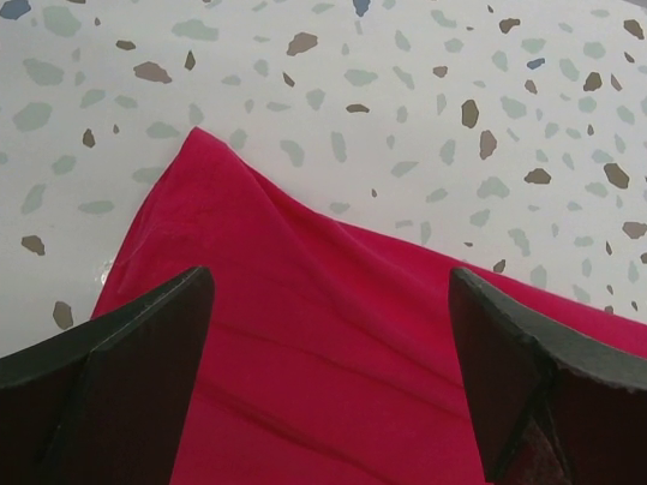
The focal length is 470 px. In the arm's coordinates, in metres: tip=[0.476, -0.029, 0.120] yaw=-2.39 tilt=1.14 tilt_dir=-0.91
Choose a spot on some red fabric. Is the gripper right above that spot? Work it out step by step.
Red fabric: at (329, 383)
Going straight down, the gripper lands at: (296, 303)
Gap right in the image ≈ 0.019 m
Gap up in the image ≈ -0.040 m
Image right, in the arm's axes = (cos(yaw), sin(yaw)) = (cos(-2.39), sin(-2.39)) = (-0.731, -0.683)
Image up, in the arm's axes = (-sin(yaw), cos(yaw)) = (0.683, -0.731)
Move = gap right · image right + gap up · image up = 0.019 · (-0.731, -0.683) + (-0.040) · (0.683, -0.731) = (-0.041, 0.016) m
Target = tip + move = (0.476, -0.029) + (-0.041, 0.016) = (0.435, -0.013) m
Length of the move = √((-0.041)² + 0.016²) = 0.044 m
Lined up (within 0.02 m)? 0.044 ≥ 0.02, so no
